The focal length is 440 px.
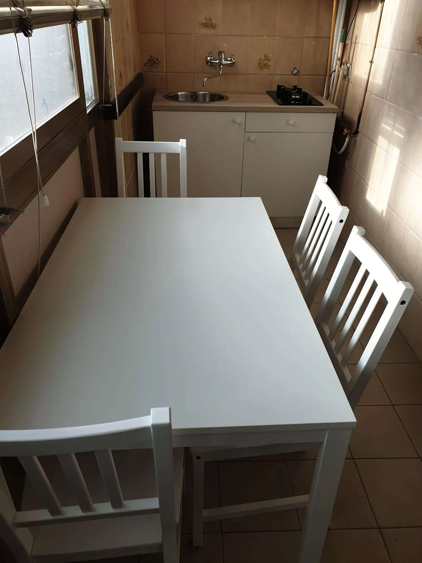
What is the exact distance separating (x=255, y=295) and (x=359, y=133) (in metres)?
2.07

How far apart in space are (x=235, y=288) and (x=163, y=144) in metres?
1.08

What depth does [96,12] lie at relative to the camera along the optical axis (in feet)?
5.60

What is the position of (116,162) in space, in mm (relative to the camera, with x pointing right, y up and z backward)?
(-459, 576, -2139)

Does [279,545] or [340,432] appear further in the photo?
[279,545]

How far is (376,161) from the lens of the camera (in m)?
2.63

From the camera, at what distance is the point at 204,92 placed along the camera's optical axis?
3.29 metres

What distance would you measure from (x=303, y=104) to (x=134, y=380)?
258 cm

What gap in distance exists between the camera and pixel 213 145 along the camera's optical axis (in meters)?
3.02

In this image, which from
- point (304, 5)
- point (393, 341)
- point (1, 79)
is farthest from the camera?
point (304, 5)

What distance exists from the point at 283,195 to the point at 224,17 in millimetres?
1303

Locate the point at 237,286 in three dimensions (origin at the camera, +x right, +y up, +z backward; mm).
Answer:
(79, -16, -1321)

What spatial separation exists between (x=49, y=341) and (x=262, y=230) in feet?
2.94

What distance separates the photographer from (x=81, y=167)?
6.12 ft

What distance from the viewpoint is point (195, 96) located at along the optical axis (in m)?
3.32

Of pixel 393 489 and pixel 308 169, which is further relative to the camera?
pixel 308 169

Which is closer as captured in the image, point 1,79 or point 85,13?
point 1,79

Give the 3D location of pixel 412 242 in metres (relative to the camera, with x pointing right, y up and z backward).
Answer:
(1.00, 0.19, -2.17)

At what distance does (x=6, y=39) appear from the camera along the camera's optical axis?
1.15m

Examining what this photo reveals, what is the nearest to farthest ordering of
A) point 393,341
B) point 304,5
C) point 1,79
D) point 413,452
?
point 1,79
point 413,452
point 393,341
point 304,5

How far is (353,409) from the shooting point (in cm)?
136

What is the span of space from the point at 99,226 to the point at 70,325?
62 centimetres

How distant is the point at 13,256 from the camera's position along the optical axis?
3.88 ft
